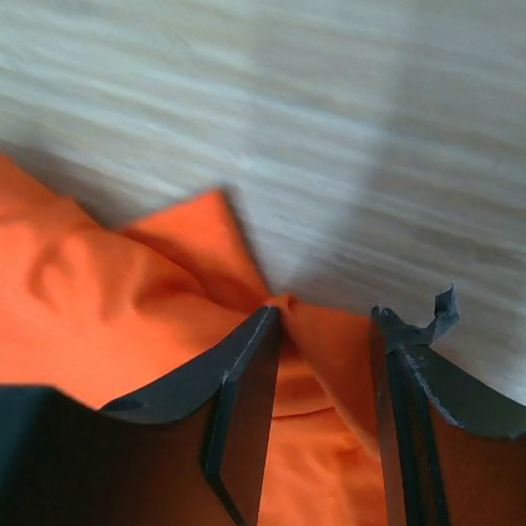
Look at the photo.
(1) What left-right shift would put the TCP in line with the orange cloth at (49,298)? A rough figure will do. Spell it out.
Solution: left by nine centimetres
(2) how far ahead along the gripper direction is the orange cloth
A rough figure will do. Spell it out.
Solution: one centimetre
